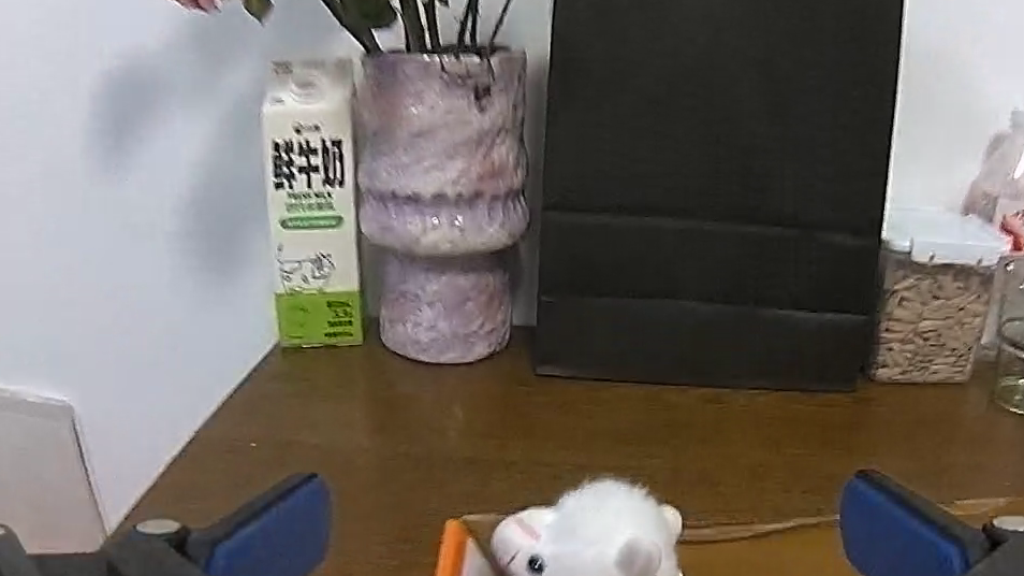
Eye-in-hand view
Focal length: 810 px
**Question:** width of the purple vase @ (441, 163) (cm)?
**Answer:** 12.8

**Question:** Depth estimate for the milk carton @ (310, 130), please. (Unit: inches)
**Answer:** 23.2

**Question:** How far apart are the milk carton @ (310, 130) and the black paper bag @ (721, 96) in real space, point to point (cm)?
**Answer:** 31.1

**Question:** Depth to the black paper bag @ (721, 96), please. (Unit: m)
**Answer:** 0.554

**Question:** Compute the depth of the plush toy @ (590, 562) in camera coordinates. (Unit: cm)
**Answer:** 24.9

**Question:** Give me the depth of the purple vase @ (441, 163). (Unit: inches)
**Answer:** 22.2

